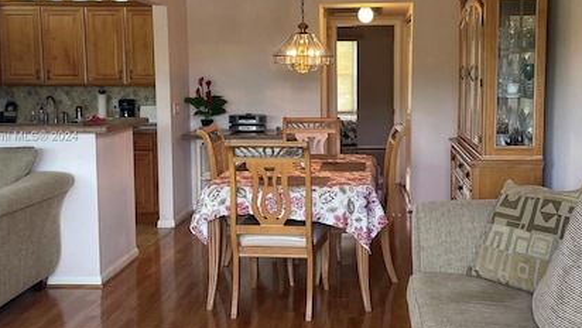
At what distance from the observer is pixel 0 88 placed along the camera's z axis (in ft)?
20.4

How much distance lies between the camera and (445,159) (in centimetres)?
576

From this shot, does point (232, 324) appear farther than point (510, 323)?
Yes

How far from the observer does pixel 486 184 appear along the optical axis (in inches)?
140

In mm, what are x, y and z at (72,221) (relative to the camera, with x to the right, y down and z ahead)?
(-1389, 362, 3967)

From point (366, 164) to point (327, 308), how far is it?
1.01 metres

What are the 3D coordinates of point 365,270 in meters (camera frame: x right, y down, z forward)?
(0.43, 0.61, 3.41)

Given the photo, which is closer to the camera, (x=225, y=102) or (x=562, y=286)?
(x=562, y=286)

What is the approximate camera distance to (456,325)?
2.01m

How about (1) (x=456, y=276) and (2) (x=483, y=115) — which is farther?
(2) (x=483, y=115)

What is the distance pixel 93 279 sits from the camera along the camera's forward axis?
399 centimetres

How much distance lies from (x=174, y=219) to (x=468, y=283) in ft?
11.7

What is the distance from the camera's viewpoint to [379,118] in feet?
34.8

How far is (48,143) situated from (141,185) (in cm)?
191

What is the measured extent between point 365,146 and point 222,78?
504 centimetres

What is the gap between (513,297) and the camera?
2243mm

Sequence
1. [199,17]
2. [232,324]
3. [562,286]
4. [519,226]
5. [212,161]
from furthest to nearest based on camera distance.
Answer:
[199,17] → [212,161] → [232,324] → [519,226] → [562,286]

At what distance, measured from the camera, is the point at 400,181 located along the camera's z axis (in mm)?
7236

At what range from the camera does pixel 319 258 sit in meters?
3.91

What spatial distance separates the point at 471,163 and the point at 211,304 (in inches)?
70.8

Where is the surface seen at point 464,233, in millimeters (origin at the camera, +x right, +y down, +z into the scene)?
(778, 315, 2611)

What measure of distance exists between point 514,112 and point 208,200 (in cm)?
195

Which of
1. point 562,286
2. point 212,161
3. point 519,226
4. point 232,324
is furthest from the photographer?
point 212,161
